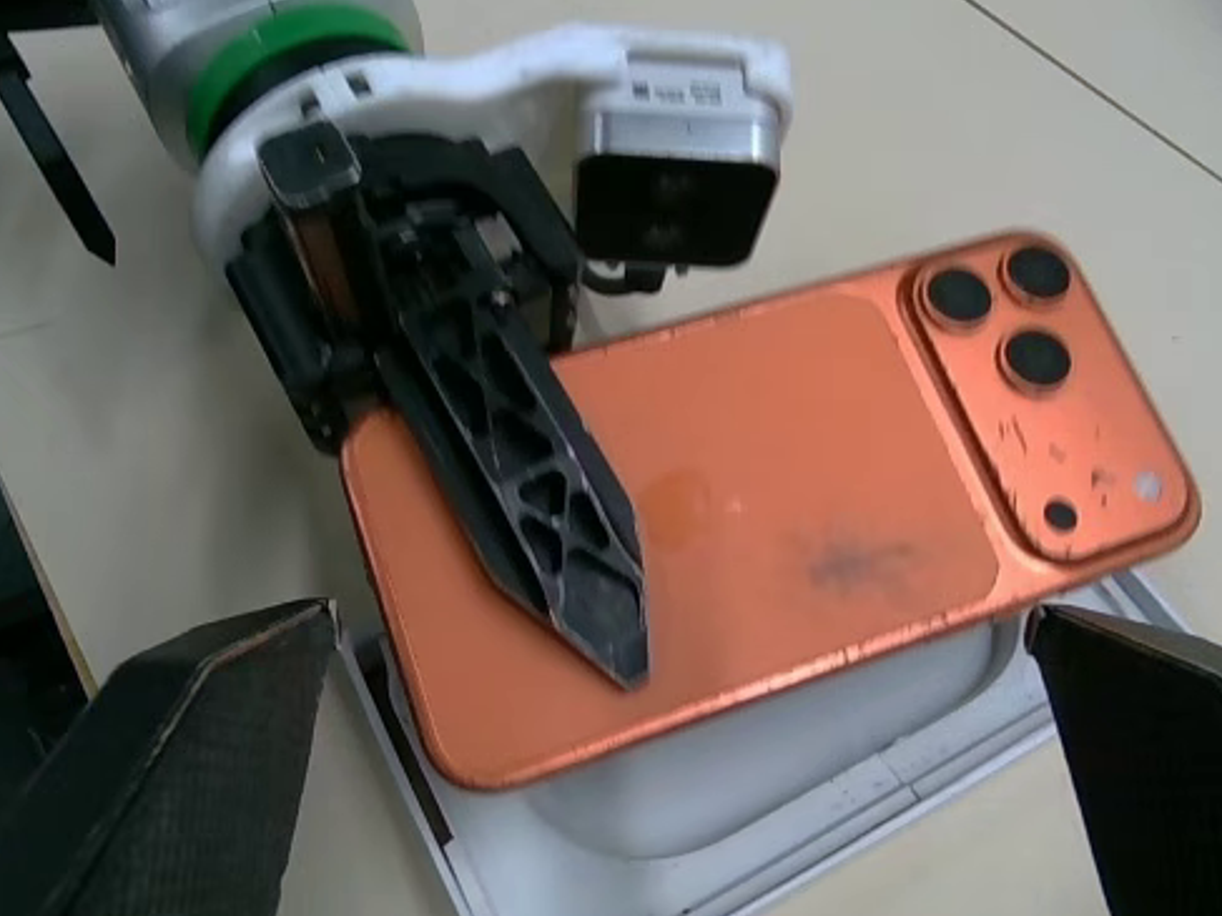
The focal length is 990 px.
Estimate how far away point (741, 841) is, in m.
0.212
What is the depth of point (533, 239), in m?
0.183
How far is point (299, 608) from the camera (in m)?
0.096
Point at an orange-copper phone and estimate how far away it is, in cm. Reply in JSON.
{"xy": [871, 463], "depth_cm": 19.4}
